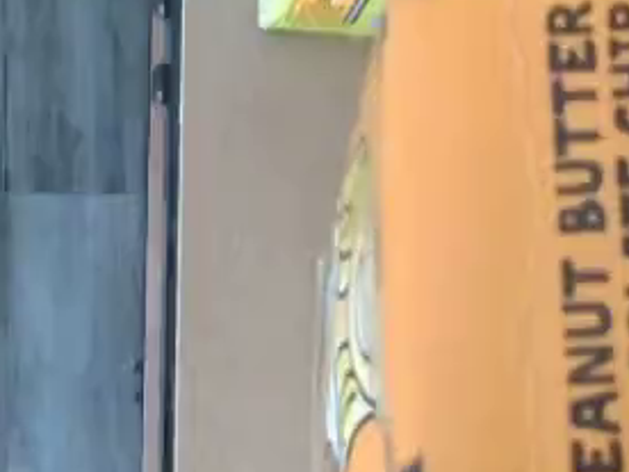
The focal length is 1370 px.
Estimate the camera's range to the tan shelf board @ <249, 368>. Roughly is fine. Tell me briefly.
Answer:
266 millimeters from the camera.
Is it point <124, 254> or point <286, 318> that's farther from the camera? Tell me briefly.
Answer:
That's point <124, 254>.
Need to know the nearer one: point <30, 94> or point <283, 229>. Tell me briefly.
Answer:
It's point <283, 229>.
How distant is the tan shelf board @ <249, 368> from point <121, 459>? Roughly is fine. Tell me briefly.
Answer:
Around 710 millimeters.
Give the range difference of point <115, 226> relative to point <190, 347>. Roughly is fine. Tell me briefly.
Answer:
By about 723 millimeters.
